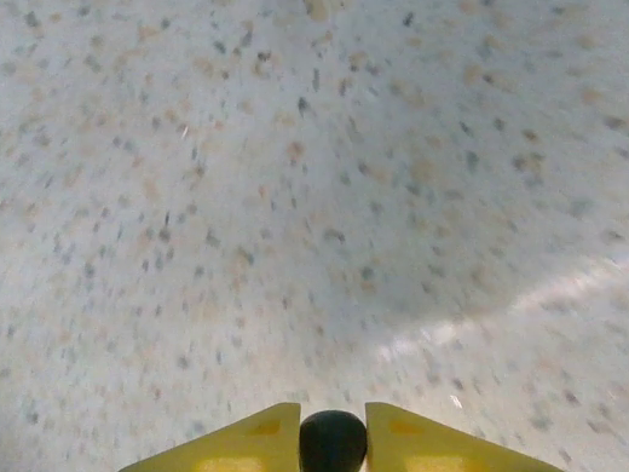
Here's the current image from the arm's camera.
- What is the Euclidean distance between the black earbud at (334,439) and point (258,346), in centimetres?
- 4.2 centimetres
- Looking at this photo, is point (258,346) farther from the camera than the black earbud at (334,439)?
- yes
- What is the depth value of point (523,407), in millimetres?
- 106 millimetres
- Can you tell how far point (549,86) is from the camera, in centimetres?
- 7.5 centimetres
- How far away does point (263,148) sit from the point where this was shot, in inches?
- 3.7 inches
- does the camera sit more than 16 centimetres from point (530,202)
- no
